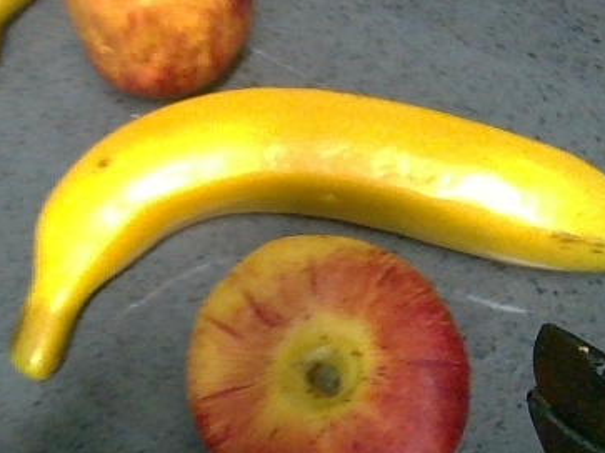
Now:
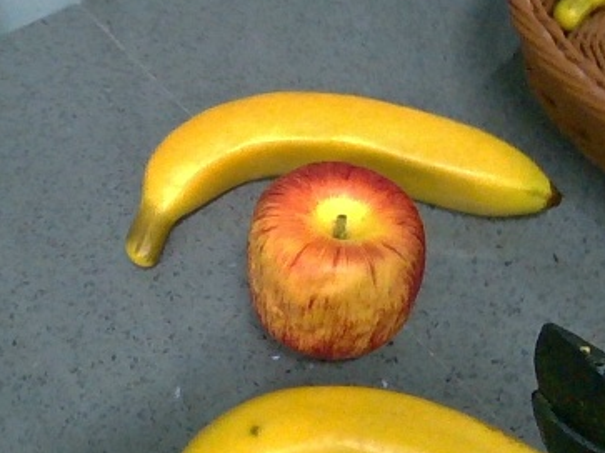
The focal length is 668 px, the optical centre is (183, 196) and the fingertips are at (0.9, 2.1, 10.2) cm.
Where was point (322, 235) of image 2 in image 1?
out of view
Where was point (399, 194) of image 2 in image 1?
out of view
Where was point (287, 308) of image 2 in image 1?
[114, 41]
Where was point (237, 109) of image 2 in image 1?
out of view
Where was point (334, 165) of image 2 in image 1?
out of view
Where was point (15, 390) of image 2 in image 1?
out of view
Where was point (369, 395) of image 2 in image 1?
[215, 99]
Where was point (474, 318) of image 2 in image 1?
[325, 25]
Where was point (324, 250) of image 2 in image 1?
out of view
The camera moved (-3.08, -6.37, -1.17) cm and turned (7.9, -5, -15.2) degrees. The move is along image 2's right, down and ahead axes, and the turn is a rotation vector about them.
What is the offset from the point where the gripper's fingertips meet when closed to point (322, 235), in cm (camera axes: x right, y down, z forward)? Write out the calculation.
In image 1: out of view, so can't triangulate
Estimated depth ≈ 23.8 cm
Right of the camera = (x - centre x) × depth / focal length = (322 - 183) × 23.8 / 668 = 5.0 cm
Down from the camera = (y - centre y) × depth / focal length = (235 - 196) × 23.8 / 668 = 1.4 cm
Offset = (right, down, depth) - fingertips = (5.0, 1.4, 23.8) - (0.9, 2.1, 10.2) = (4.1, -0.7, 13.6) cm
Is that point where the fingertips would close? no
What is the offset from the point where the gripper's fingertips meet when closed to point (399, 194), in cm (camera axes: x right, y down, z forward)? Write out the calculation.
In image 1: out of view, so can't triangulate
Estimated depth ≈ 24.9 cm
Right of the camera = (x - centre x) × depth / focal length = (399 - 183) × 24.9 / 668 = 8.1 cm
Down from the camera = (y - centre y) × depth / focal length = (194 - 196) × 24.9 / 668 = -0.1 cm
Offset = (right, down, depth) - fingertips = (8.1, -0.1, 24.9) - (0.9, 2.1, 10.2) = (7.2, -2.2, 14.7) cm
Is that point where the fingertips would close? no
